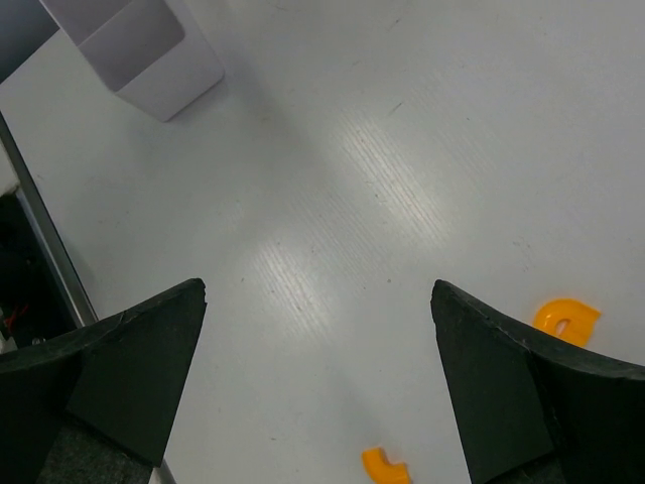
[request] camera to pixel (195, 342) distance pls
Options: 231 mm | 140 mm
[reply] 140 mm
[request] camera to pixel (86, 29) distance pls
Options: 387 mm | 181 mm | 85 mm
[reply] 387 mm
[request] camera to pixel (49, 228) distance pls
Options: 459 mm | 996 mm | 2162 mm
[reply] 459 mm
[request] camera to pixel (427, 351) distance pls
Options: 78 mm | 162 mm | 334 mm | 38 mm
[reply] 334 mm
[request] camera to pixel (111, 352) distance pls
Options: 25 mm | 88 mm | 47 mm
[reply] 88 mm
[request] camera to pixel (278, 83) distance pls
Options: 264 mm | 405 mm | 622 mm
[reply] 405 mm
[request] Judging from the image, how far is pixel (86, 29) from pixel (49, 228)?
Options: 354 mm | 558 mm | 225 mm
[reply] 225 mm
